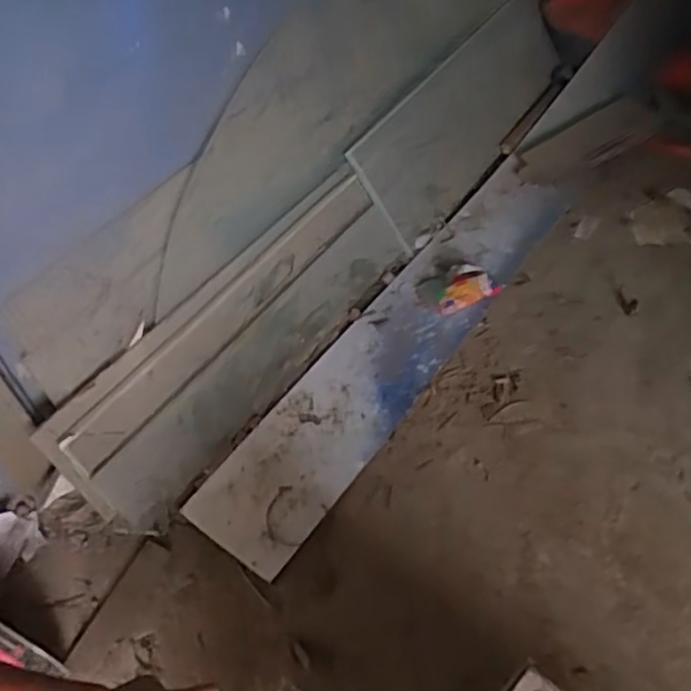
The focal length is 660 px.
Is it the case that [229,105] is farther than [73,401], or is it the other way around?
[229,105]

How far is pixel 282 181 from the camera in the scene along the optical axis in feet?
4.582

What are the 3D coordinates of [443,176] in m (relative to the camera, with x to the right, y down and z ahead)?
(0.249, -0.430, 1.689)

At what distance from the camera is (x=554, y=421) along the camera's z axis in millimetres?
1288

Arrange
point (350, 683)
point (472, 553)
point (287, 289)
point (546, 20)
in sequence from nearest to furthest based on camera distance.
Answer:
1. point (350, 683)
2. point (472, 553)
3. point (287, 289)
4. point (546, 20)

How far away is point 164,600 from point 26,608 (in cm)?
22.9

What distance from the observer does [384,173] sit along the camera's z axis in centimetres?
158.8

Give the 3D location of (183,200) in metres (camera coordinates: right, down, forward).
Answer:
(-0.306, -0.273, 1.244)

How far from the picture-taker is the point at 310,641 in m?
1.076

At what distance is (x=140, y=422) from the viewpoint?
3.850 ft

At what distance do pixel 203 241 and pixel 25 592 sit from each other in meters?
0.697

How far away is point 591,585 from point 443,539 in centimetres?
24.8

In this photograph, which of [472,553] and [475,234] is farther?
[475,234]

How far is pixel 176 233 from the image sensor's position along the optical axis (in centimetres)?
124.4

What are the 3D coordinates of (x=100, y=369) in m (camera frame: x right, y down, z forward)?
(-0.429, 0.042, 1.156)

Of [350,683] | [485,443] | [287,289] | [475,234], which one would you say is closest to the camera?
[350,683]

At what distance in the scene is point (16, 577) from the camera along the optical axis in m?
1.135

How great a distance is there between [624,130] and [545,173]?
0.259 metres

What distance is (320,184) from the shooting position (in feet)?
4.807

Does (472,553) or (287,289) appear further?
(287,289)

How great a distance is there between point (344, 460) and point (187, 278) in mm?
462

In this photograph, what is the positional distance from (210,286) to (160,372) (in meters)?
0.203

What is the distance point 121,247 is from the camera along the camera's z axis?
115.5cm
